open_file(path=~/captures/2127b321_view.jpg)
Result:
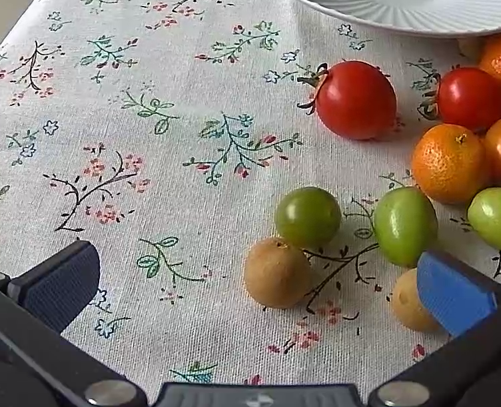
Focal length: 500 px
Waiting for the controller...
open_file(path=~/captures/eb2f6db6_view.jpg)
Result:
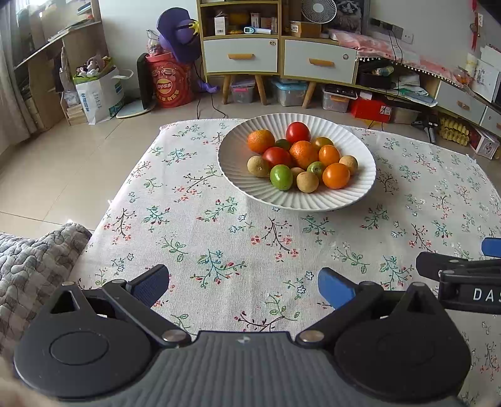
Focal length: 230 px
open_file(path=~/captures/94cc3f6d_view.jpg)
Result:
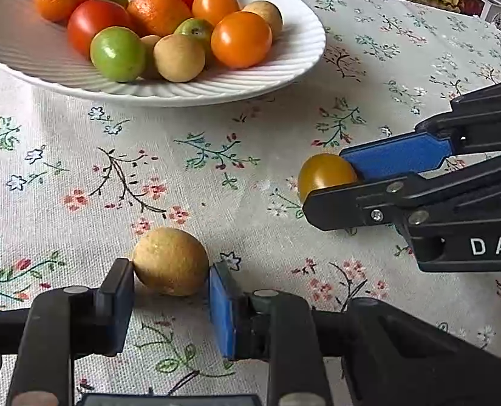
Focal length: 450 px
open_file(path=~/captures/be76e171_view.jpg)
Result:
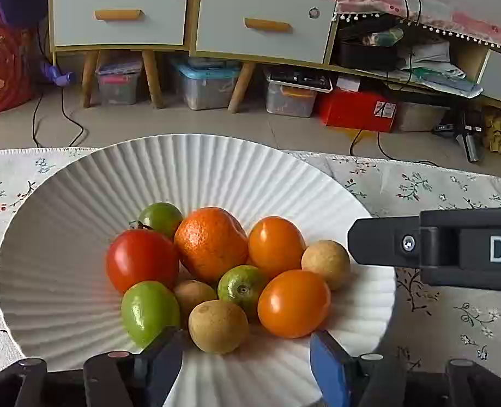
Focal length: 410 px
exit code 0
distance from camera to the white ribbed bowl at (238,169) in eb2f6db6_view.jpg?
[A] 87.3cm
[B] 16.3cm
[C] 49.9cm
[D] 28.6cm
D
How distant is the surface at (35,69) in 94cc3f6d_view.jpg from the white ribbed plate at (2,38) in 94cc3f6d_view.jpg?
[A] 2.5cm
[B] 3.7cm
B
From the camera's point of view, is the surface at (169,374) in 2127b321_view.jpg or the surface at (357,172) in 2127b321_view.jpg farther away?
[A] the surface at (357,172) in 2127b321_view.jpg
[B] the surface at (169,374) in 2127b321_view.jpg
A
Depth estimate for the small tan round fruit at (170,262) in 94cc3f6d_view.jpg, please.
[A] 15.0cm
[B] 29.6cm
A
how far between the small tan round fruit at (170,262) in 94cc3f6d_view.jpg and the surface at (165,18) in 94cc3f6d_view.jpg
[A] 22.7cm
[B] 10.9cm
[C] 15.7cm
C
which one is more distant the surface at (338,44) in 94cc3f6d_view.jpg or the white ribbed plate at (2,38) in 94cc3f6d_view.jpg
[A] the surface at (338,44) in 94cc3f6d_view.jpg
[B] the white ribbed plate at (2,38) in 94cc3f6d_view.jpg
A
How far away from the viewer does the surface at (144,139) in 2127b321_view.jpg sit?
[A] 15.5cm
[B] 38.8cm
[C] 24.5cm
C
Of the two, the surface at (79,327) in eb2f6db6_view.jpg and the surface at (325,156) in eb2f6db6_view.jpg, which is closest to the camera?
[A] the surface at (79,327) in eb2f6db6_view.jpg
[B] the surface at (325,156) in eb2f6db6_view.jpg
A
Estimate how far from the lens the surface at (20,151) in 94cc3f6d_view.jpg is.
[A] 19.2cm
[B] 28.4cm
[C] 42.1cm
A
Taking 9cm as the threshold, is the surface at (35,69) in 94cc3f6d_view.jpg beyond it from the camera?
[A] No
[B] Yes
B
